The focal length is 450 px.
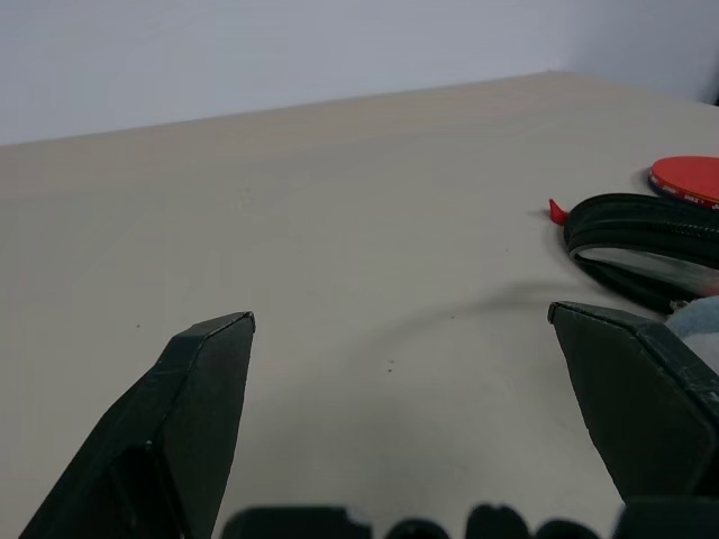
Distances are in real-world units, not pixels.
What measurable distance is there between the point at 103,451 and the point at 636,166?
1.594 ft

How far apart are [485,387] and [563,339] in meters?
0.102

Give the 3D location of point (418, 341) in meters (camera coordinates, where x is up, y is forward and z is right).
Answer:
(-0.034, 0.223, 0.030)

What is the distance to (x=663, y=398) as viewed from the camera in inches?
2.63

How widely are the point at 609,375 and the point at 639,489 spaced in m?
0.019

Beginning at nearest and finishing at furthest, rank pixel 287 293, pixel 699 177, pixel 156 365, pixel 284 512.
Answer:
pixel 284 512, pixel 156 365, pixel 287 293, pixel 699 177

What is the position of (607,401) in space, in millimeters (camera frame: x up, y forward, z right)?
(-24, 82, 46)

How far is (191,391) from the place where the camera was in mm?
69

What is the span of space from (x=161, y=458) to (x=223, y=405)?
20mm

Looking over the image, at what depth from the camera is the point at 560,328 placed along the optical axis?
10.2 cm

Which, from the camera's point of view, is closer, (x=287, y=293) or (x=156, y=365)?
(x=156, y=365)

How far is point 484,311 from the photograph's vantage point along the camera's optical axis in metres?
0.244

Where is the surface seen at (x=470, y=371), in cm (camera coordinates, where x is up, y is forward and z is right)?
(-4.5, 20.5, 5.2)

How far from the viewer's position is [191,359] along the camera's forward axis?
0.072 metres

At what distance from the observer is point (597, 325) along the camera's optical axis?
8.5 centimetres

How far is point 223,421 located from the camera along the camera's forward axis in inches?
3.15

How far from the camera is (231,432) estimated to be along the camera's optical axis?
0.085 m

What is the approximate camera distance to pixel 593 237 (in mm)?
251

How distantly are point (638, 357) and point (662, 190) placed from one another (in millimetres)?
360

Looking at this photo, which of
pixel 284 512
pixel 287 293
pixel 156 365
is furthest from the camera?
pixel 287 293

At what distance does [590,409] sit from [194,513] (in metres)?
0.075
